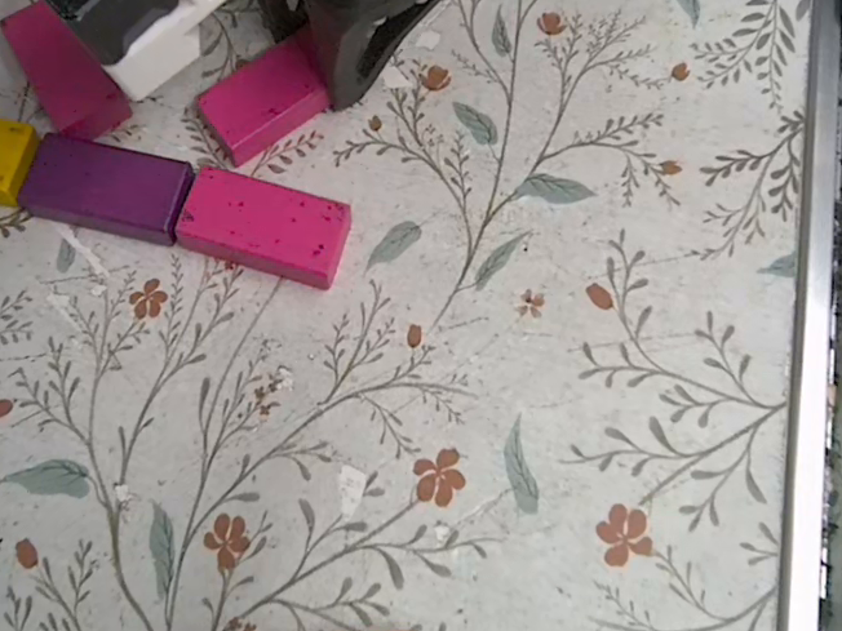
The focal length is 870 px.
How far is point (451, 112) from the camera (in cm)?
35.4
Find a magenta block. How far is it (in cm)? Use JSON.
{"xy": [253, 223], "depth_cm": 31.9}
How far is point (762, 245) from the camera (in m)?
0.329
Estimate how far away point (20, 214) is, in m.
0.337
